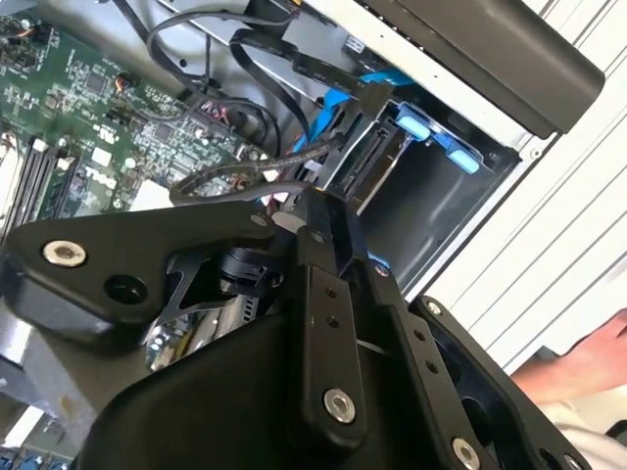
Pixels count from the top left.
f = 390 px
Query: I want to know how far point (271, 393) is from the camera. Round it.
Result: approximately 7 cm
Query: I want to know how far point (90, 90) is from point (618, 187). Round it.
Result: approximately 47 cm
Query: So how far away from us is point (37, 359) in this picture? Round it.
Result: approximately 7 cm
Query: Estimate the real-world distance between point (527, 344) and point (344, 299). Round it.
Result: approximately 44 cm
